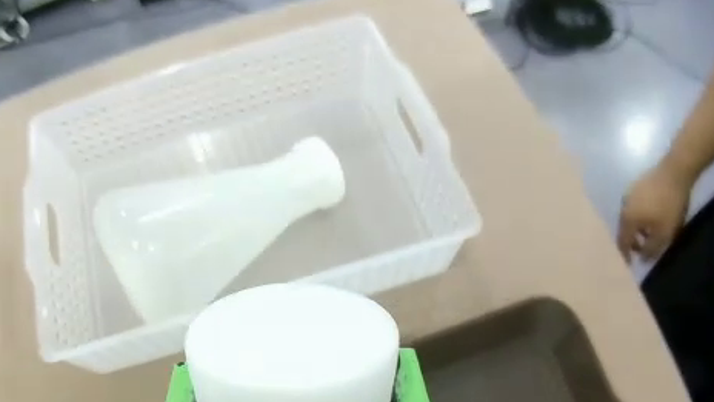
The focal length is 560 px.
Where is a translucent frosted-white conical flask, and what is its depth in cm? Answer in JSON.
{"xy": [213, 244], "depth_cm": 42.8}
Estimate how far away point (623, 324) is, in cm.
35.1
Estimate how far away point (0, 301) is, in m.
0.508
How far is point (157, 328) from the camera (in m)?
0.365
